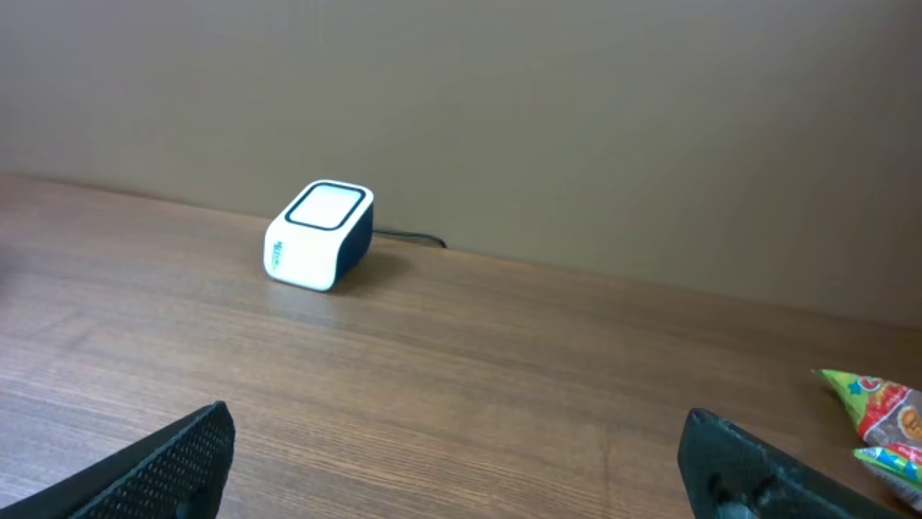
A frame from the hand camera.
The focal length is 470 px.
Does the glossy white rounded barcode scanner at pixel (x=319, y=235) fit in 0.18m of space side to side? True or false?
true
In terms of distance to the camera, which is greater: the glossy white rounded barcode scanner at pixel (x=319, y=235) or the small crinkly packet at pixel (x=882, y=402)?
the glossy white rounded barcode scanner
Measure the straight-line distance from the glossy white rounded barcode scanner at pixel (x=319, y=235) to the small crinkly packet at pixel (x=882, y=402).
about 51.9cm
